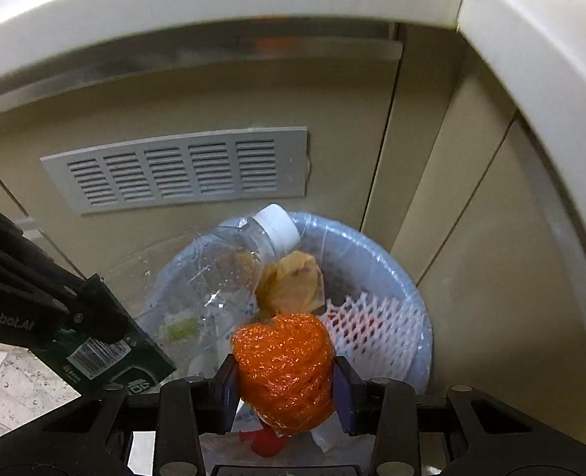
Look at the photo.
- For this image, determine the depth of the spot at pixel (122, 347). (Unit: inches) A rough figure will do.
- 7 in.
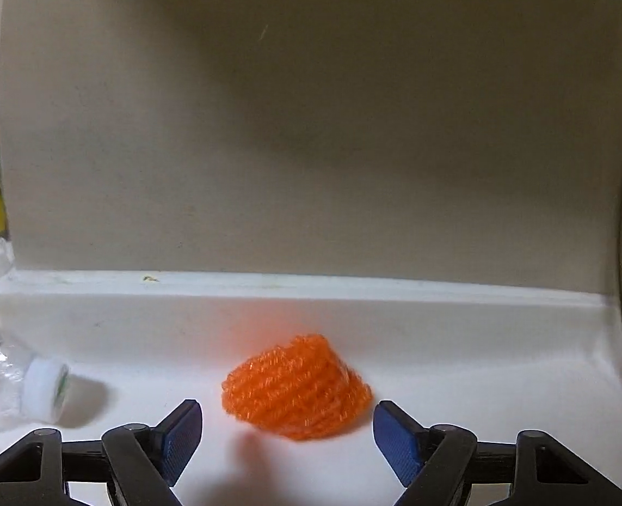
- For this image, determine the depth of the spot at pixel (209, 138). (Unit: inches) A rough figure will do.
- 7 in.
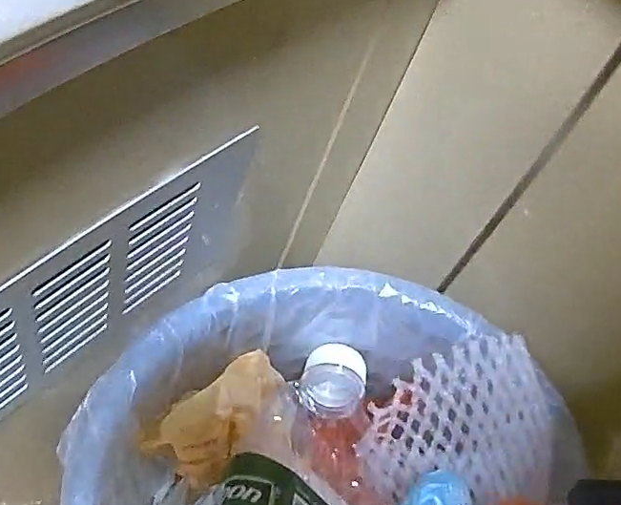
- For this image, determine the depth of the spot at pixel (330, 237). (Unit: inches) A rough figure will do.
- 16 in.
